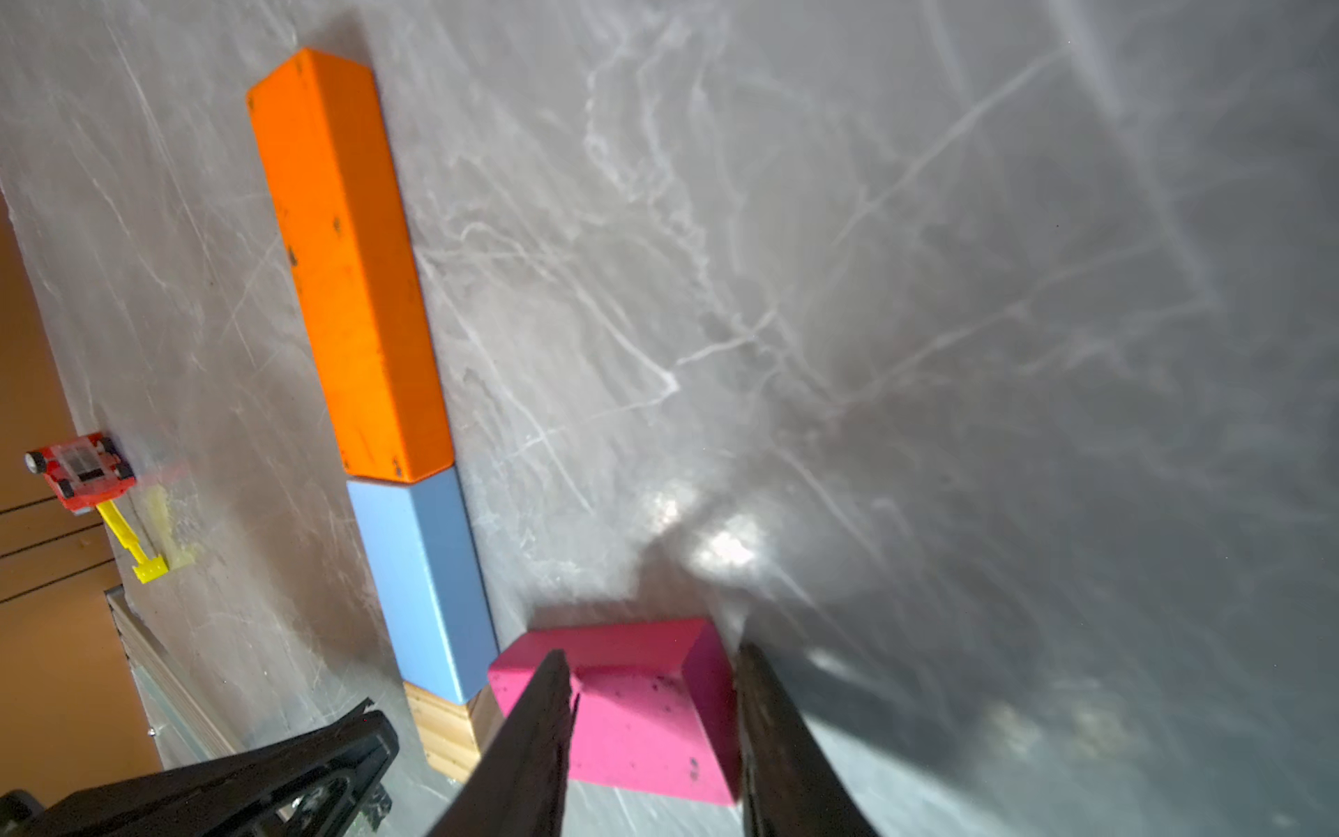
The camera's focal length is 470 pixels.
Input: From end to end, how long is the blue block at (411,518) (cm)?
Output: Based on the photo, the length of the blue block at (411,518) is estimated at 6.0 cm.
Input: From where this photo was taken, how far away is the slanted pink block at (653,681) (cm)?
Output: The distance from the camera to the slanted pink block at (653,681) is 9.1 cm.
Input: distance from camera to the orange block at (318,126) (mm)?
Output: The orange block at (318,126) is at a depth of 98 mm.
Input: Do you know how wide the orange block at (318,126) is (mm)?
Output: The orange block at (318,126) has a width of 30 mm.
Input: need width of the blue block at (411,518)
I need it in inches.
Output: For the blue block at (411,518), the width is 1.2 in.
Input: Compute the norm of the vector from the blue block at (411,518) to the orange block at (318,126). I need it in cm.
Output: Going straight from the blue block at (411,518) to the orange block at (318,126) covers 8.3 cm.
